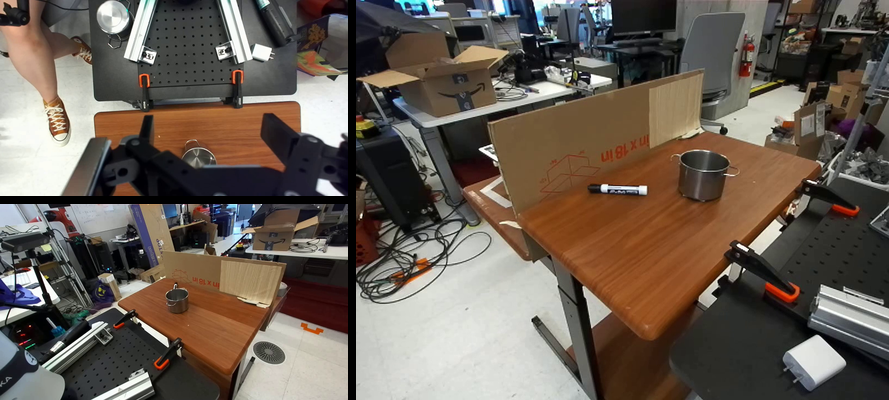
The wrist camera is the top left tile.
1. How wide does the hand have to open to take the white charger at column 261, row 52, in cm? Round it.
6 centimetres.
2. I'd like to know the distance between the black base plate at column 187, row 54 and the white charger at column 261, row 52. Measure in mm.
208 millimetres.
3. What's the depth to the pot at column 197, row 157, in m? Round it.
0.57 metres.
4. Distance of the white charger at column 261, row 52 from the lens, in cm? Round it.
56 centimetres.
